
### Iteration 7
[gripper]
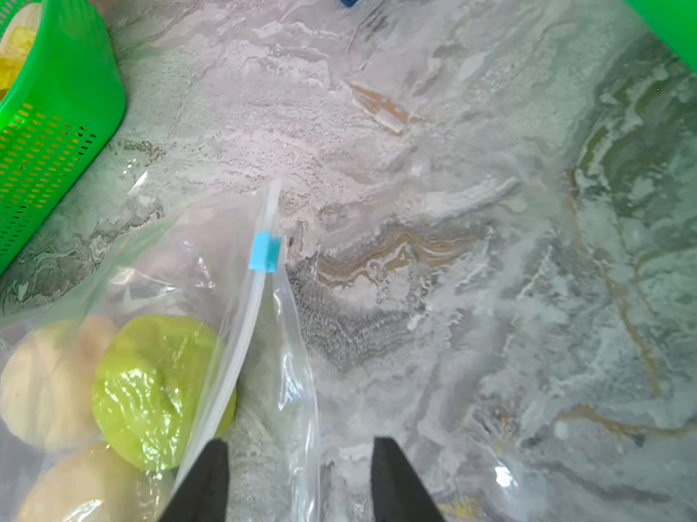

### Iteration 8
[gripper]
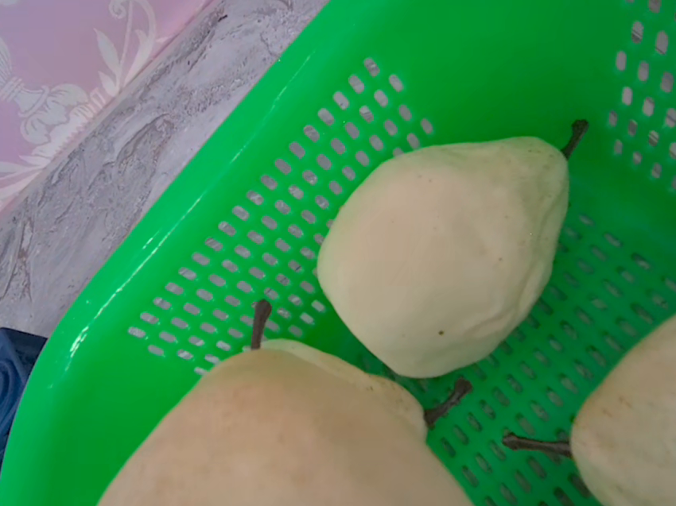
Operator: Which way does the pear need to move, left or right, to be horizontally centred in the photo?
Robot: left
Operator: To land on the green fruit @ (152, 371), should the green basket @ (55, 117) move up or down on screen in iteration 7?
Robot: down
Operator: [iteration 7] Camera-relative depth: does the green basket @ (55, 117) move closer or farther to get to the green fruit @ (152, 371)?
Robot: closer
